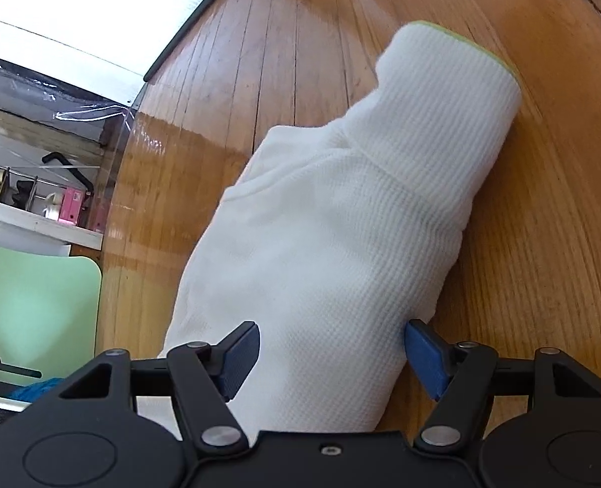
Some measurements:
<question>Along the viewing direction, how far away is the spot at pixel x=52, y=282, in m?</question>
<answer>Around 0.854 meters</answer>
<question>Depth reading at the ribbed cuff at pixel x=456, y=98, in m?</question>
<answer>Around 0.131 meters</answer>
<question>Can you tell if the spot at pixel x=558, y=158 is closer to the camera than the pale green chair at pixel x=12, y=298? Return a boolean.</question>
<answer>True</answer>
<question>Quick sanity check: the spot at pixel x=82, y=271 more than 2 meters out from the camera? Return a boolean.</question>
<answer>False</answer>
<question>Camera distance of the spot at pixel x=190, y=217, in m?</question>
<answer>Around 0.475 meters</answer>
<question>How far away does the spot at pixel x=489, y=247 sit from the point where this was shot, in m?</question>
<answer>Around 0.162 meters</answer>
